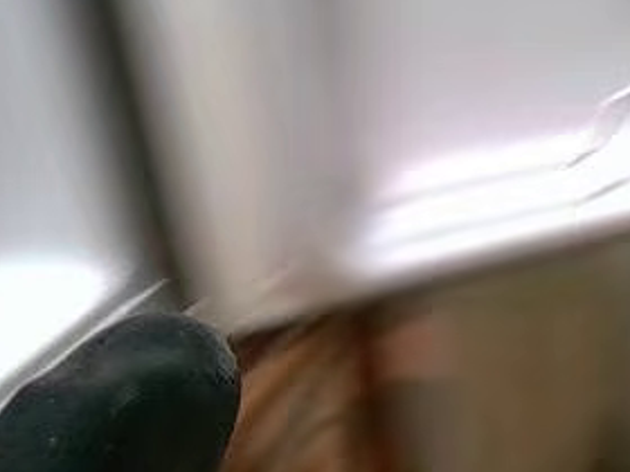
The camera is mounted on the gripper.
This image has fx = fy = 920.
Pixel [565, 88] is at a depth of 41.4 centimetres.
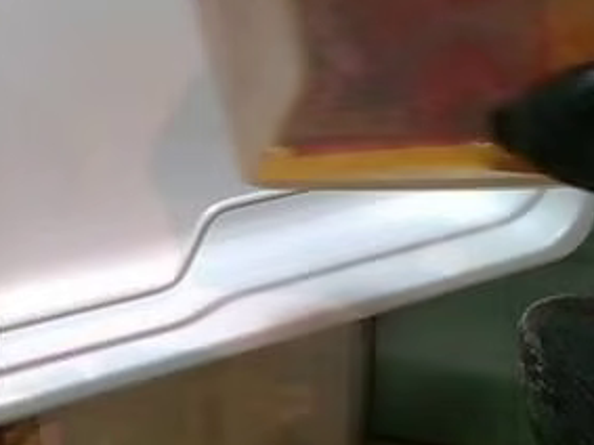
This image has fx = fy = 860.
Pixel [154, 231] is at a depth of 33.1 centimetres.
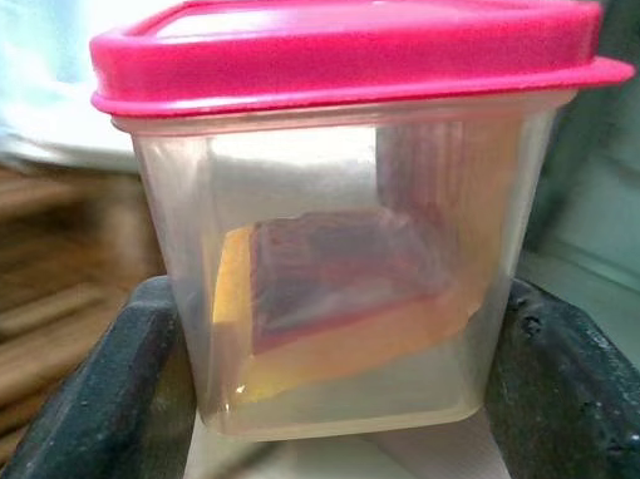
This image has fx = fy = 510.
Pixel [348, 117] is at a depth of 6.2 centimetres.
